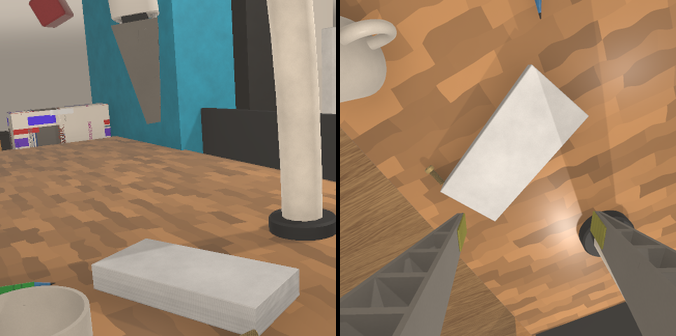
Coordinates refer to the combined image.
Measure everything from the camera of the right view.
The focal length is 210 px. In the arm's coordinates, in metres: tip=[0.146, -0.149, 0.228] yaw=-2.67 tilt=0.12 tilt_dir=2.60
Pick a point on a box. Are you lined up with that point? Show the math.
Box: at (514, 145)
Where the gripper would land: (509, 137)
Gap right in the picture ≈ 0.005 m
Gap up in the picture ≈ -0.009 m
Picture right, in the arm's axes = (cos(yaw), sin(yaw)) = (cos(-2.67), sin(-2.67)) = (-0.891, -0.454)
Picture up, in the arm's axes = (-sin(yaw), cos(yaw)) = (0.454, -0.891)
Move = gap right × picture right + gap up × picture up = 0.005 × (-0.891, -0.454) + (-0.009) × (0.454, -0.891) = (-0.009, 0.006) m
Target = tip + move = (0.146, -0.149) + (-0.009, 0.006) = (0.137, -0.143) m
Distance to move = √((-0.009)² + 0.006²) = 0.011 m
Lined up (within 0.02 m)? 0.011 < 0.02, so yes
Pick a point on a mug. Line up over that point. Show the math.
Mug: at (348, 58)
Where the gripper would land: (509, 137)
Gap right in the picture ≈ -0.134 m
Gap up in the picture ≈ 0.084 m
Picture right, in the arm's axes = (cos(yaw), sin(yaw)) = (cos(-2.67), sin(-2.67)) = (-0.891, -0.454)
Picture up, in the arm's axes = (-sin(yaw), cos(yaw)) = (0.454, -0.891)
Move = gap right × picture right + gap up × picture up = -0.134 × (-0.891, -0.454) + 0.084 × (0.454, -0.891) = (0.158, -0.014) m
Target = tip + move = (0.146, -0.149) + (0.158, -0.014) = (0.304, -0.163) m
Distance to move = √(0.158² + (-0.014)²) = 0.159 m
Lined up already (within 0.02 m)? 0.159 ≥ 0.02, so no
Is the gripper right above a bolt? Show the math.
Bolt: at (434, 174)
Where the gripper would land: (509, 137)
Gap right in the picture ≈ -0.103 m
Gap up in the picture ≈ -0.055 m
Picture right, in the arm's axes = (cos(yaw), sin(yaw)) = (cos(-2.67), sin(-2.67)) = (-0.891, -0.454)
Picture up, in the arm's axes = (-sin(yaw), cos(yaw)) = (0.454, -0.891)
Move = gap right × picture right + gap up × picture up = -0.103 × (-0.891, -0.454) + (-0.055) × (0.454, -0.891) = (0.067, 0.096) m
Target = tip + move = (0.146, -0.149) + (0.067, 0.096) = (0.213, -0.053) m
Distance to move = √(0.067² + 0.096²) = 0.117 m
Lined up (within 0.02 m)? 0.117 ≥ 0.02, so no
